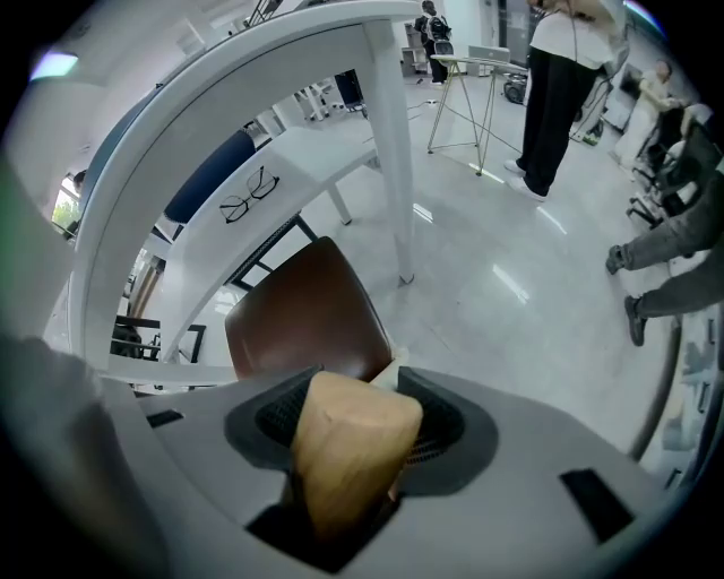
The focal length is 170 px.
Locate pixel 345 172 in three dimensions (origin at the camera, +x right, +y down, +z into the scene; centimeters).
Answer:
(-2.8, -19.2, 25.2)

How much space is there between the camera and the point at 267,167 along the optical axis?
336 millimetres

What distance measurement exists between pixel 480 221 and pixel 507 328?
0.540 metres

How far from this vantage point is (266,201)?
10.83 inches

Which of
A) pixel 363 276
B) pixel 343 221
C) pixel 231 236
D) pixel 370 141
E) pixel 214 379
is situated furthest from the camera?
pixel 370 141

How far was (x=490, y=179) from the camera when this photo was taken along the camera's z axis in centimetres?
80.7

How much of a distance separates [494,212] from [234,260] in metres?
1.105

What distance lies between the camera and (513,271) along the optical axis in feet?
2.053

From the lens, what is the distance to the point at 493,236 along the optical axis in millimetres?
699

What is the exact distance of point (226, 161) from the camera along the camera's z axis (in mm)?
451

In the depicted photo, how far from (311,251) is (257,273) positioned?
2.846 feet

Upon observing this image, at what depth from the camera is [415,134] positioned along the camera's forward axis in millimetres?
1123

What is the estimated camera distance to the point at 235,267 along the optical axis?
0.255m

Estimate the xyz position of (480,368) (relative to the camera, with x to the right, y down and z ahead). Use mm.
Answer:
(459, 314, 554)

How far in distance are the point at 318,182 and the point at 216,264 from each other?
0.238m

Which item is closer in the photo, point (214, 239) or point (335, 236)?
point (214, 239)

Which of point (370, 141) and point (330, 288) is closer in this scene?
point (330, 288)
